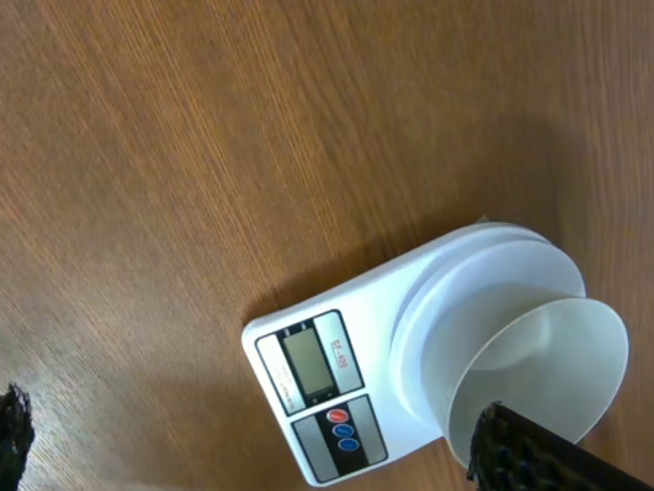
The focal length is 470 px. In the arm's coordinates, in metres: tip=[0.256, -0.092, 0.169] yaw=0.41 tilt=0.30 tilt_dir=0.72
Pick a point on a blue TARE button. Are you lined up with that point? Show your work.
Blue TARE button: pixel (348, 443)
Spot straight below the gripper: (163, 206)
Error right in the picture ≈ 0.117 m
Error up in the picture ≈ -0.174 m
Picture right, in the arm's axes = (cos(yaw), sin(yaw)) = (cos(0.41), sin(0.41)) = (0.917, 0.399)
Picture up, in the arm's axes = (-sin(yaw), cos(yaw)) = (-0.399, 0.917)
Move = error right · picture right + error up · picture up = 0.117 · (0.917, 0.399) + (-0.174) · (-0.399, 0.917) = (0.177, -0.113) m
Goal = tip + move = (0.256, -0.092) + (0.177, -0.113) = (0.433, -0.205) m
Distance to move = √(0.177² + (-0.113)²) = 0.210 m
Lined up (within 0.02 m)? 0.210 ≥ 0.02, so no
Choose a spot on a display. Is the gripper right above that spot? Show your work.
Display: pixel (303, 346)
Spot straight below the gripper: (163, 206)
Error right in the picture ≈ 0.078 m
Error up in the picture ≈ -0.089 m
Picture right, in the arm's axes = (cos(yaw), sin(yaw)) = (cos(0.41), sin(0.41)) = (0.917, 0.399)
Picture up, in the arm's axes = (-sin(yaw), cos(yaw)) = (-0.399, 0.917)
Move = error right · picture right + error up · picture up = 0.078 · (0.917, 0.399) + (-0.089) · (-0.399, 0.917) = (0.107, -0.050) m
Goal = tip + move = (0.256, -0.092) + (0.107, -0.050) = (0.363, -0.142) m
Distance to move = √(0.107² + (-0.050)²) = 0.118 m
Lined up (within 0.02 m)? 0.118 ≥ 0.02, so no
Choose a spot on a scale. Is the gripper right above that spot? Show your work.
Scale: pixel (335, 347)
Spot straight below the gripper: (163, 206)
Error right in the picture ≈ 0.099 m
Error up in the picture ≈ -0.091 m
Picture right, in the arm's axes = (cos(yaw), sin(yaw)) = (cos(0.41), sin(0.41)) = (0.917, 0.399)
Picture up, in the arm's axes = (-sin(yaw), cos(yaw)) = (-0.399, 0.917)
Move = error right · picture right + error up · picture up = 0.099 · (0.917, 0.399) + (-0.091) · (-0.399, 0.917) = (0.127, -0.044) m
Goal = tip + move = (0.256, -0.092) + (0.127, -0.044) = (0.383, -0.136) m
Distance to move = √(0.127² + (-0.044)²) = 0.134 m
Lined up (within 0.02 m)? 0.134 ≥ 0.02, so no
